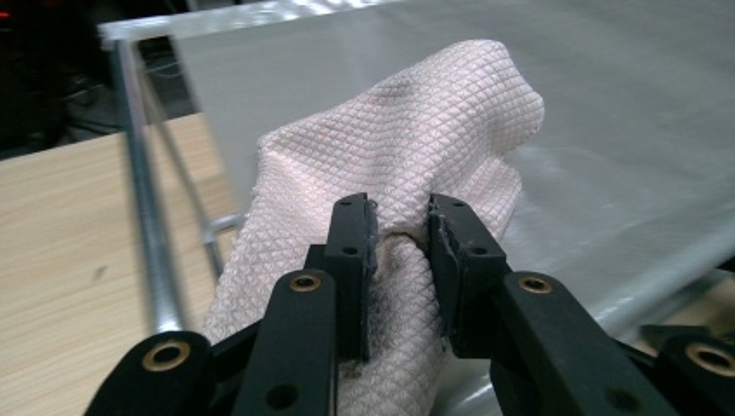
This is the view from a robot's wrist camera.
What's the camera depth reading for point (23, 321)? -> 297 millimeters.
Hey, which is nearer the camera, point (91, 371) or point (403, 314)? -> Point (403, 314).
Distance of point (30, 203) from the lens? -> 385 millimeters.
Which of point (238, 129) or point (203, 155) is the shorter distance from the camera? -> Point (238, 129).
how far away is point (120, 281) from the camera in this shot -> 323 millimeters.
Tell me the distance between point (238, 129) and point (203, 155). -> 299 millimeters.
